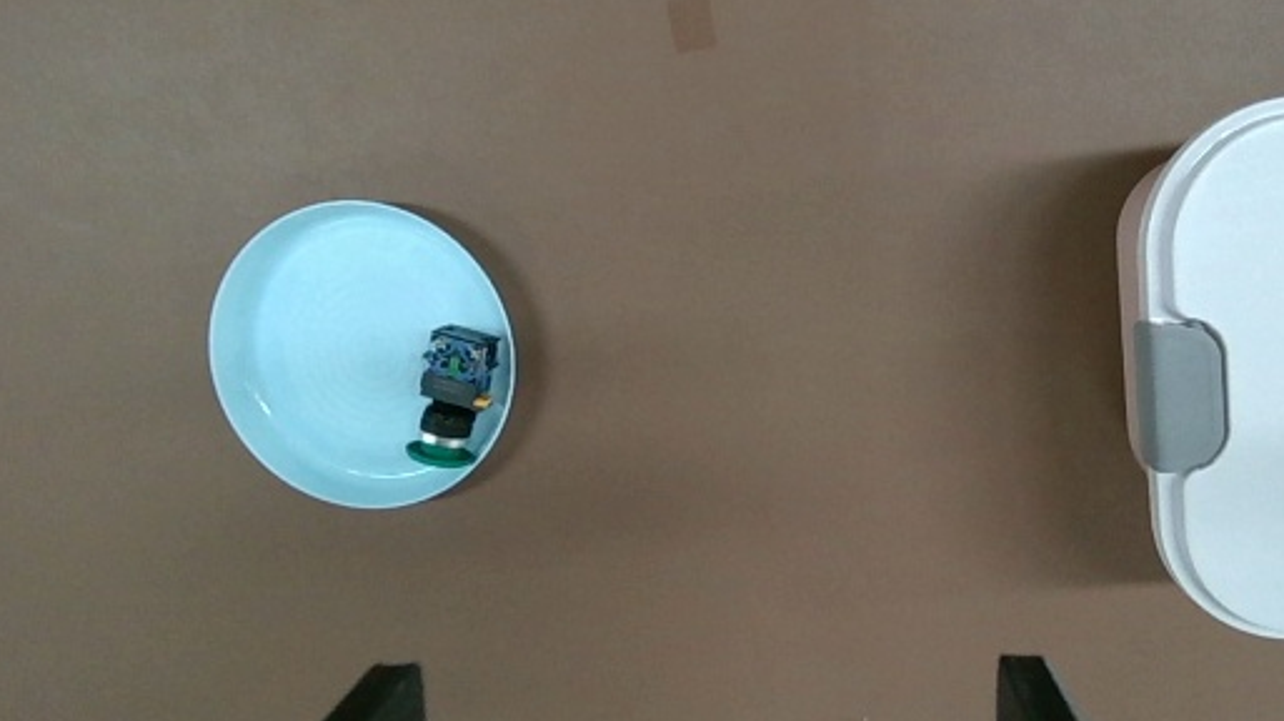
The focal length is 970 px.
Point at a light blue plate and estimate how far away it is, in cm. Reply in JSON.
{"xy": [309, 351], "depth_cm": 59.1}
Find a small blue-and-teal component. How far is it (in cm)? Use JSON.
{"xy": [449, 389], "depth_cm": 55.6}
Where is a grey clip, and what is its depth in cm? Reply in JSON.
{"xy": [1182, 389], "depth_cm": 40.9}
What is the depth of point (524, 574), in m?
0.606
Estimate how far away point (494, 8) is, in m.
0.555
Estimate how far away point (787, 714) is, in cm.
60.9
